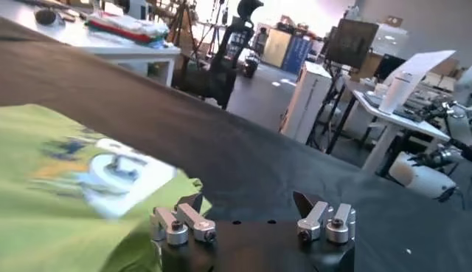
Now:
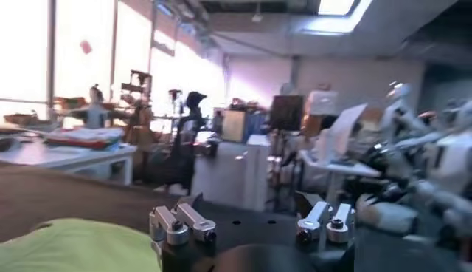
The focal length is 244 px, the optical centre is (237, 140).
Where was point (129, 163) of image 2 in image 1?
[171, 66]
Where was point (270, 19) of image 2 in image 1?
out of view
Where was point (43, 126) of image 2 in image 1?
[84, 9]
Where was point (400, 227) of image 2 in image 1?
[433, 191]
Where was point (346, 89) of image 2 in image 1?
[420, 29]
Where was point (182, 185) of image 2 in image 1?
[217, 101]
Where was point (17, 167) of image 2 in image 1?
[61, 46]
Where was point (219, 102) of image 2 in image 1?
[266, 17]
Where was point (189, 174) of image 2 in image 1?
[227, 90]
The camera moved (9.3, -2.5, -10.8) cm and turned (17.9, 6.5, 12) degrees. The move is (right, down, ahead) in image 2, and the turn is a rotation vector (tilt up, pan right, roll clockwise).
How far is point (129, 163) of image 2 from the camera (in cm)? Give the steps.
Same point in image 1: (171, 66)
Lens distortion: small
With the camera's turn undone = (171, 66) rotated by (-17.9, -6.5, -12) degrees = (137, 161)
Shift in x = 137 - 129 = 8 px, too small to triangulate
Depth: about 134.7 cm
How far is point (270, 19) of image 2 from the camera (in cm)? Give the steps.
Same point in image 1: out of view, so can't triangulate
Depth: about 643.7 cm
